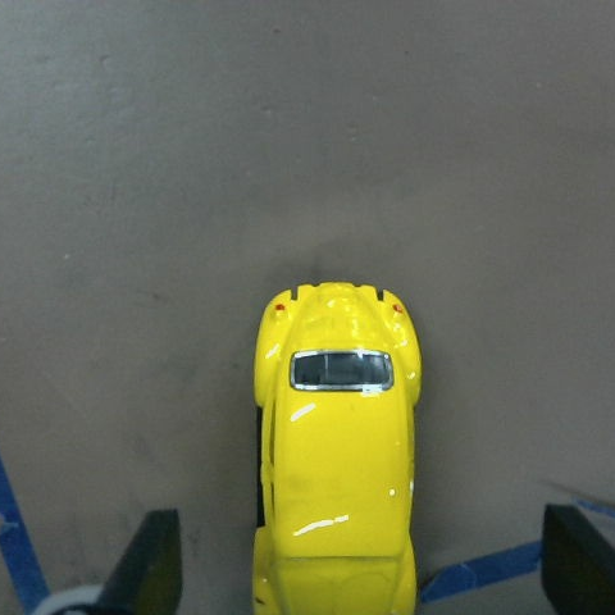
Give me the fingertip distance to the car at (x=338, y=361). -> approximately 0.046 meters
